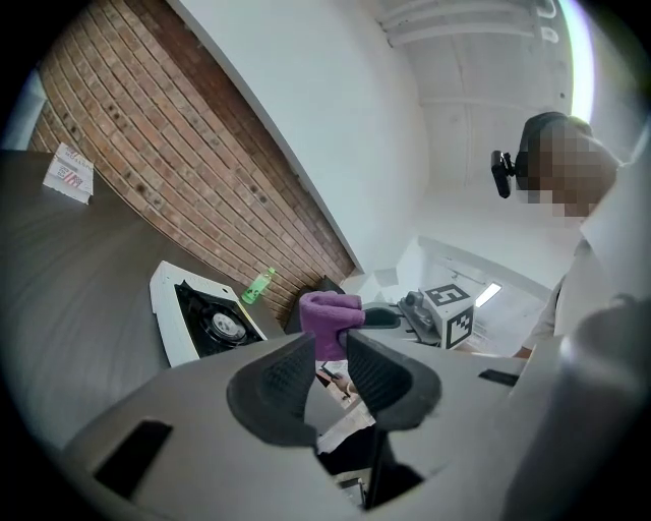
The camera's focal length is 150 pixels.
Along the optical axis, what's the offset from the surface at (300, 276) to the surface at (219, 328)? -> -33.3 inches
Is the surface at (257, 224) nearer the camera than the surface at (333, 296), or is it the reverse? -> the surface at (333, 296)
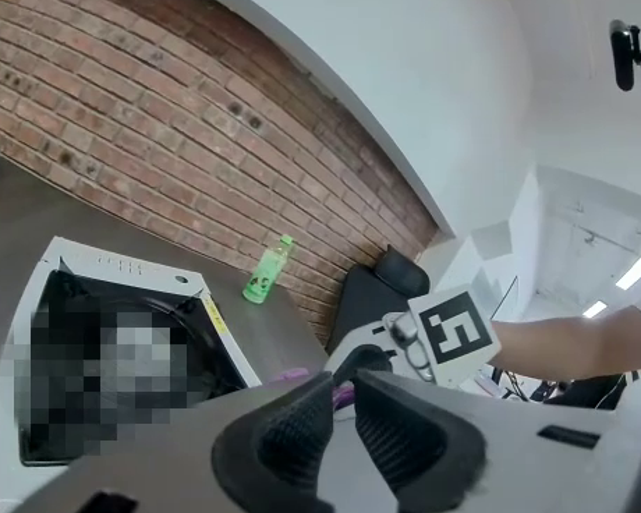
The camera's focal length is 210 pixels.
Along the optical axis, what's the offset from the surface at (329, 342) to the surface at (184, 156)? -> -11.6 inches
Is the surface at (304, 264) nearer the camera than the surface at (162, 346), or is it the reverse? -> the surface at (162, 346)
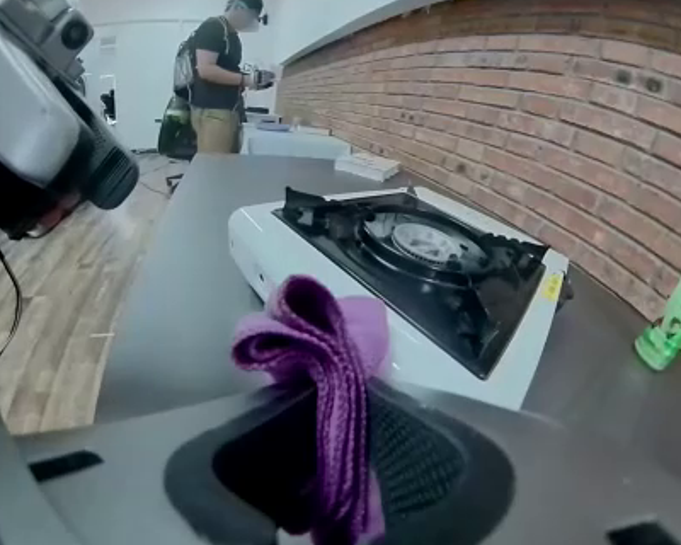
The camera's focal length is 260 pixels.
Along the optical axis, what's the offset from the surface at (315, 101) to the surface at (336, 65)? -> -16.8 inches
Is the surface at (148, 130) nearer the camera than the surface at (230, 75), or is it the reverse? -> the surface at (230, 75)
